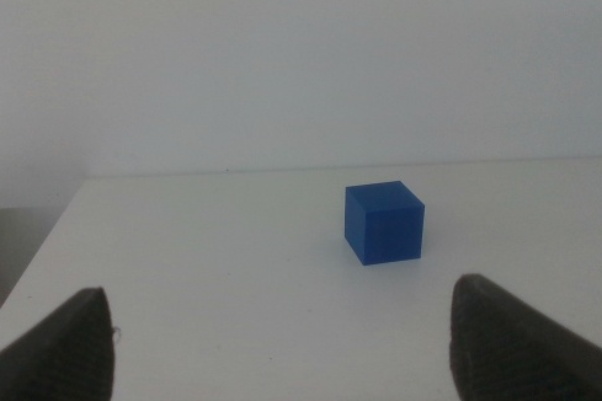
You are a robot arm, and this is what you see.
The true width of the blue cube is 68 mm.
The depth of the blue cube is 444 mm.
